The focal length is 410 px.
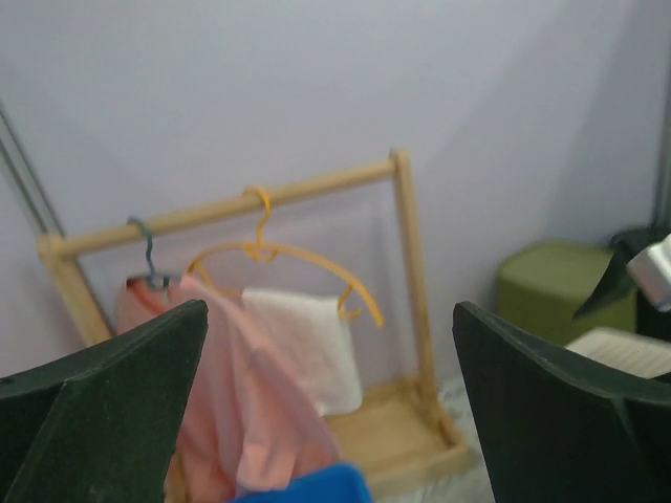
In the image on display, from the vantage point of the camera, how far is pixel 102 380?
0.084m

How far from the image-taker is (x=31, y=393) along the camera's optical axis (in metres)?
0.067

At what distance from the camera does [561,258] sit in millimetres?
789

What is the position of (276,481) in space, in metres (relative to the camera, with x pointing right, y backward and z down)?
(-0.087, -0.571, 0.317)

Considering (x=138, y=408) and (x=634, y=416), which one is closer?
(x=634, y=416)

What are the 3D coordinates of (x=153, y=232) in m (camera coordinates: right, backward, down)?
(-0.256, -0.563, -0.035)

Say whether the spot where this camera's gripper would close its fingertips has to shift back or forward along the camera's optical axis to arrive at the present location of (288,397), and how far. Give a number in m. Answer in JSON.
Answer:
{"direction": "forward", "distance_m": 0.379}

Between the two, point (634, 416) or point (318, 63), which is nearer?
point (634, 416)

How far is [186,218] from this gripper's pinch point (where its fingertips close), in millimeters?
475

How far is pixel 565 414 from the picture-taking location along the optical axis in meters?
0.078

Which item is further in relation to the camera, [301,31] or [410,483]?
[410,483]

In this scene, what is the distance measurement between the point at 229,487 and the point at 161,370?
80.0 cm

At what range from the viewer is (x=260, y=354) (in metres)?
0.497

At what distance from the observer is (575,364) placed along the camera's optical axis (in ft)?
0.291

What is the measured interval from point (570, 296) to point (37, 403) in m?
0.748

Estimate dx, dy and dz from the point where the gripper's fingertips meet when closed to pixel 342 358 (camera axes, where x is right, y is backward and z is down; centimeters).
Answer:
(1.0, -43.9, 12.8)

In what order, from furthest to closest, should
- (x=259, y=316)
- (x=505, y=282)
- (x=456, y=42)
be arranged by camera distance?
(x=505, y=282)
(x=456, y=42)
(x=259, y=316)

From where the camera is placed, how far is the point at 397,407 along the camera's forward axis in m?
0.913

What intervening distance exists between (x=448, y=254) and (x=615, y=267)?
0.486 m

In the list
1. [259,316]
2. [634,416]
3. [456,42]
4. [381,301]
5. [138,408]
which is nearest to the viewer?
[634,416]

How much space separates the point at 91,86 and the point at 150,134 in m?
0.100

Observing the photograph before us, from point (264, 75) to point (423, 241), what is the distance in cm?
42.6

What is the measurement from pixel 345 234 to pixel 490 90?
37.5cm

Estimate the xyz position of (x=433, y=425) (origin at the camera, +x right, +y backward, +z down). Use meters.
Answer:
(0.196, -0.832, 0.346)

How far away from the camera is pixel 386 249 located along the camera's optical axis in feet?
2.661

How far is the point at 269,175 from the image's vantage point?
27.76 inches

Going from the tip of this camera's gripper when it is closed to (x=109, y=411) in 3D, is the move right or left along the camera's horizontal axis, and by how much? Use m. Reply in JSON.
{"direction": "left", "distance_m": 0.045}
